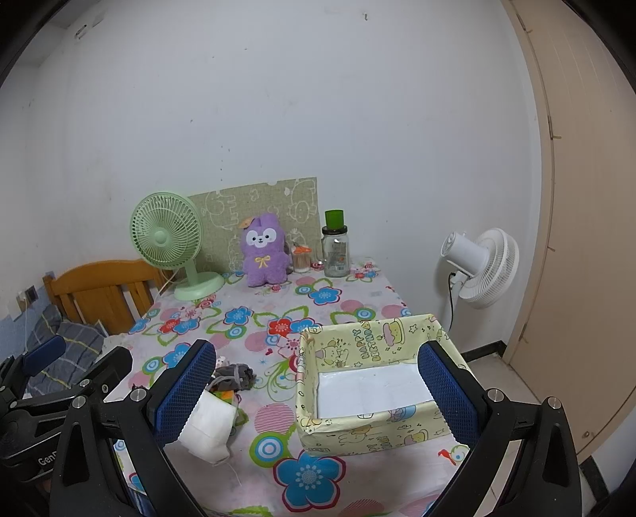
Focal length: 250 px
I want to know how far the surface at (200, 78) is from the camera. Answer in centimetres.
55.5
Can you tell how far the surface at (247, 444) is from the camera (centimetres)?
26.3
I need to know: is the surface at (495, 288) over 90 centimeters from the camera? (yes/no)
no
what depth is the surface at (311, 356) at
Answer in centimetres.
32.7
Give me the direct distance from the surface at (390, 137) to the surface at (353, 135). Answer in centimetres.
12.6
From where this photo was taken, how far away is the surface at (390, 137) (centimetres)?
69.3
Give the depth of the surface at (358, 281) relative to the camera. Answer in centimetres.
67.8
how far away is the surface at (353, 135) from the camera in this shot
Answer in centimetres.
68.8
